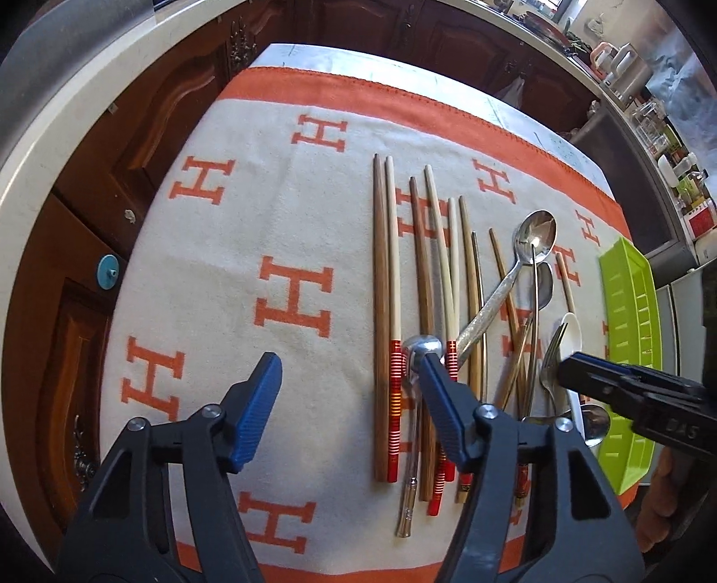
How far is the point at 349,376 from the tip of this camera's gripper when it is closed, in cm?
3.1

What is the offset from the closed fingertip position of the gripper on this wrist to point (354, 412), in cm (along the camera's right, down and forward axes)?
(0.2, 4.0, 1.7)

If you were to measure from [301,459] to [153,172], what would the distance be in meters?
0.337

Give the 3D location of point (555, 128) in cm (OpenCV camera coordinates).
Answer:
(80.9, -61.2, 74.1)

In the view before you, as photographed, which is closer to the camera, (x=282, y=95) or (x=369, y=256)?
(x=369, y=256)

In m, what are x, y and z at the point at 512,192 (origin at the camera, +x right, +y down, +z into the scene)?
(0.164, -0.092, 0.238)

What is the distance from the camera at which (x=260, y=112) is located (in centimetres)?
21.2

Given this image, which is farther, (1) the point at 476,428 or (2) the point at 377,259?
(2) the point at 377,259

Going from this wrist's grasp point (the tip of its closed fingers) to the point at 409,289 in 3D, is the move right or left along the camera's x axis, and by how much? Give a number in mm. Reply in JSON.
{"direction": "right", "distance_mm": 39}

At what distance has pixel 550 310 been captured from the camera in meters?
0.200

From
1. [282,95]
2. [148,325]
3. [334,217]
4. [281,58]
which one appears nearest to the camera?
[148,325]

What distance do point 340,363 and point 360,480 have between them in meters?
0.075

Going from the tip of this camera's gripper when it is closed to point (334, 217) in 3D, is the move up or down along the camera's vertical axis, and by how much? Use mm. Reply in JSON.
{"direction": "up", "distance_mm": 80}

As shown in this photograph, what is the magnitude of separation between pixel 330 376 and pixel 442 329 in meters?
0.078

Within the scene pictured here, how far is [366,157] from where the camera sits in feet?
0.694

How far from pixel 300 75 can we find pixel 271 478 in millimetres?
361

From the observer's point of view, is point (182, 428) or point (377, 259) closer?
point (182, 428)

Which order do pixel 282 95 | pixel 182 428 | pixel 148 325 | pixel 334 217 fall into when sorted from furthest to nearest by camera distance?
pixel 282 95 > pixel 334 217 > pixel 148 325 > pixel 182 428

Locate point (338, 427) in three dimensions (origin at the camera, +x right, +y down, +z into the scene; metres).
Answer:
(-0.007, 0.082, 0.143)

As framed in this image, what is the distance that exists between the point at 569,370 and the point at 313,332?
18.7 centimetres

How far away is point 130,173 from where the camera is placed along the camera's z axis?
20.9 cm

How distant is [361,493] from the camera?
13.0 centimetres

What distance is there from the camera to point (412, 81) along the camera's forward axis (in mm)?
285

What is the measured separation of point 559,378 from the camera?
0.161 metres

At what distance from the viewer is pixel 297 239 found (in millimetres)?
176

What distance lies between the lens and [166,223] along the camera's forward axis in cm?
16.2

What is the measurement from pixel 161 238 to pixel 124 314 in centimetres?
5.8
